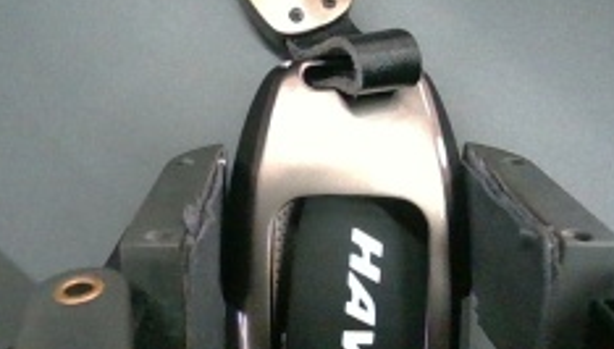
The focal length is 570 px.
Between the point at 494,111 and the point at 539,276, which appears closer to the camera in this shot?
the point at 539,276

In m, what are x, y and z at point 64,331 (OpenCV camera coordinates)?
(-0.025, 0.017, 0.060)

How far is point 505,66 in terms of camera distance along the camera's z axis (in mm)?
117

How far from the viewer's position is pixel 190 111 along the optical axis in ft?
0.377

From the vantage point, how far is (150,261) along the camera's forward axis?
0.068 meters

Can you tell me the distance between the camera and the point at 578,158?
0.380 feet

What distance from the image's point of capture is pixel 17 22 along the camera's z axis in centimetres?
11.5

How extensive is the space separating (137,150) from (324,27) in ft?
0.147

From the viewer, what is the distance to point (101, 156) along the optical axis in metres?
0.114

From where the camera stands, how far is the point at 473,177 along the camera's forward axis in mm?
88

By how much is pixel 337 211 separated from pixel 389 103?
19mm

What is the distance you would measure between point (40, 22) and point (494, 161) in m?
0.093

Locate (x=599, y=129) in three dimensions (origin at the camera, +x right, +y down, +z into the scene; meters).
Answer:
(0.059, -0.009, 0.116)

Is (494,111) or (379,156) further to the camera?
(494,111)

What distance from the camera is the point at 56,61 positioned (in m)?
0.115

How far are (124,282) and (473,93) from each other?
3.14 inches

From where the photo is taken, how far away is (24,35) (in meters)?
0.115

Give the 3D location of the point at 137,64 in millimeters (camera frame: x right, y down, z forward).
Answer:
(-35, -23, 115)

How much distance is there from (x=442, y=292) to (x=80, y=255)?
0.230 feet

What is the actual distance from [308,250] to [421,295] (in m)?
0.018

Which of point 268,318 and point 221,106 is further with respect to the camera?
point 221,106
